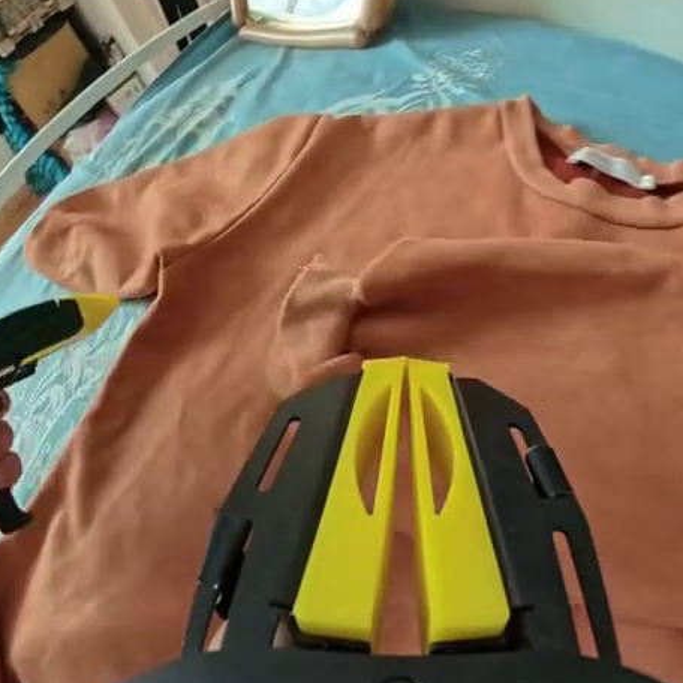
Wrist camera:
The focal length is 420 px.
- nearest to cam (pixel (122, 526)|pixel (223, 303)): pixel (122, 526)
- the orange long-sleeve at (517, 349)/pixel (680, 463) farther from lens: the orange long-sleeve at (517, 349)
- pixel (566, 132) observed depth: 38.4 cm
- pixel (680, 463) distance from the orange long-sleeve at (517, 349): 14.3 cm
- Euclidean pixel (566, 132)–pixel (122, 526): 58.8 cm
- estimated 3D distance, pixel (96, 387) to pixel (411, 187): 40.5 cm
